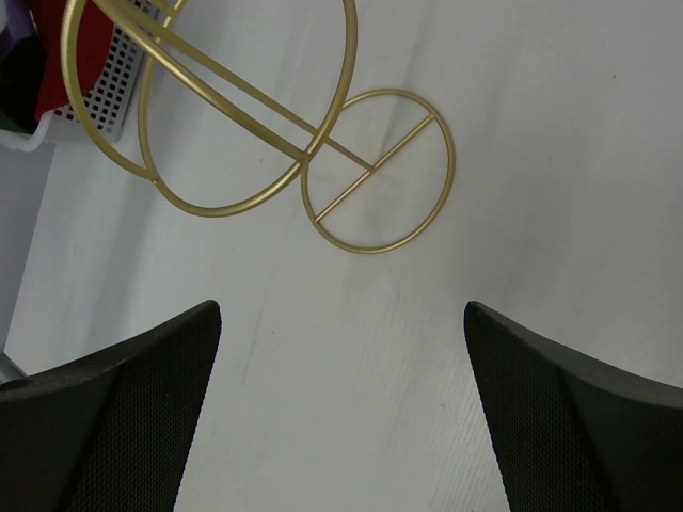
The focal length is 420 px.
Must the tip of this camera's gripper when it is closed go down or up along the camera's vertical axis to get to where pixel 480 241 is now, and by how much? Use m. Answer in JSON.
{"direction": "up", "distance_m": 0.030}

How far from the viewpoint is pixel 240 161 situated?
17.46 inches

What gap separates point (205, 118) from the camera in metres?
0.477

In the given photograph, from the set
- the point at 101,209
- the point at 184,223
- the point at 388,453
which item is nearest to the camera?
the point at 388,453

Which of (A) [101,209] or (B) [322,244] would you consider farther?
(A) [101,209]

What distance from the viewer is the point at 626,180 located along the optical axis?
10.71 inches

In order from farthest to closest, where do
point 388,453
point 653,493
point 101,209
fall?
1. point 101,209
2. point 388,453
3. point 653,493

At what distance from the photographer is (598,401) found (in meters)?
0.071

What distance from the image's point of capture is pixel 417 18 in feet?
1.173

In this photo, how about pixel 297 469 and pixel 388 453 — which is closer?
pixel 388 453

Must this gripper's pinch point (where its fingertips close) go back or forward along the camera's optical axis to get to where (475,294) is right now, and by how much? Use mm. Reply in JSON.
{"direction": "forward", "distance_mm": 163}

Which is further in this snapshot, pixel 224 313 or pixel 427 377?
pixel 224 313

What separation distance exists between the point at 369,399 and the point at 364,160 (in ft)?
0.675

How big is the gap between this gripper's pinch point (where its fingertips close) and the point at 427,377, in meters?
0.202

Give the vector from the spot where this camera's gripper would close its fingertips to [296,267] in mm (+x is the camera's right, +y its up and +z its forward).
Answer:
(-46, 9, 247)

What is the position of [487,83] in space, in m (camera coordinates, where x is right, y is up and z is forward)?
(0.110, 0.136, 0.323)

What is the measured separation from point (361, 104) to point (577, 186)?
19.5 cm

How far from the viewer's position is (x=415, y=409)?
327 millimetres

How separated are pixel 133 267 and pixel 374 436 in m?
0.362

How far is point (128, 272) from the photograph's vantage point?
1.710 feet

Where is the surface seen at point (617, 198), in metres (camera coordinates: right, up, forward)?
(0.179, 0.040, 0.274)

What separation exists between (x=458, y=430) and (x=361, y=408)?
8.2cm

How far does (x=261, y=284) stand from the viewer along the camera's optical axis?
414mm

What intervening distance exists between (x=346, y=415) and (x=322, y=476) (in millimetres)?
59

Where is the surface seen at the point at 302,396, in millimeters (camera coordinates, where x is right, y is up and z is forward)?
(-40, -125, 380)

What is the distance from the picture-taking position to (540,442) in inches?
3.62

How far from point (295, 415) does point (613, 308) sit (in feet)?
0.891
